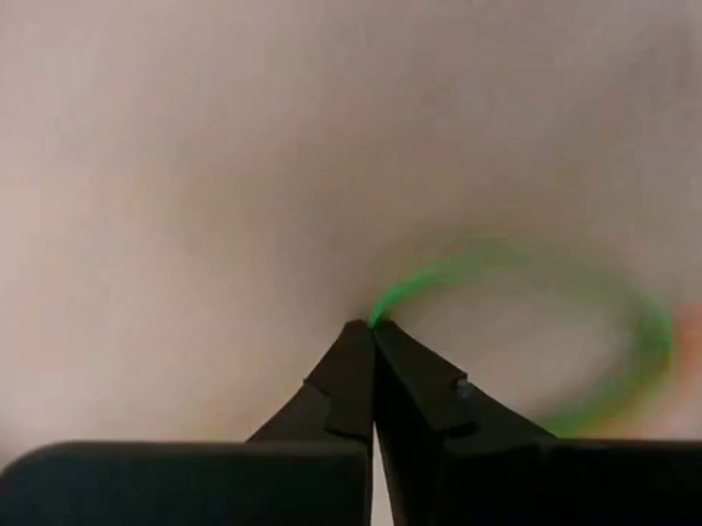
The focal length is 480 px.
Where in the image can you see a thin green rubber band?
(540, 292)

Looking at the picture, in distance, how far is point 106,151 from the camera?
9.7 cm

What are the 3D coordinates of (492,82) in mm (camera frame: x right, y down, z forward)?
(26, -33, 89)

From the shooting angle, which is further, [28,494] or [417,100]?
[417,100]

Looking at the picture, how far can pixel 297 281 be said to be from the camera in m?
0.107

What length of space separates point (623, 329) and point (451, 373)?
0.172 feet

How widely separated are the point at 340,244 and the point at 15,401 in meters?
0.105

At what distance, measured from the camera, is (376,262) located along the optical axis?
10.4 centimetres

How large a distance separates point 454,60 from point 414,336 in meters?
0.059

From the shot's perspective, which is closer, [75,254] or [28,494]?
[28,494]

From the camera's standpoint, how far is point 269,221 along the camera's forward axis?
0.333 ft

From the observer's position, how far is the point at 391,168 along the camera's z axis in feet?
0.314

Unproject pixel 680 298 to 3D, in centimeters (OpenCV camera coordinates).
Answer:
(7.0, 0.8, 10.4)

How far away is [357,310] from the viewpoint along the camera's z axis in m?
0.109

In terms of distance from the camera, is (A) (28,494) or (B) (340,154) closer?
(A) (28,494)

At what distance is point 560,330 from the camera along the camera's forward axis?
108 millimetres

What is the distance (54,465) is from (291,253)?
73 millimetres

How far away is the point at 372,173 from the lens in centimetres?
9.6
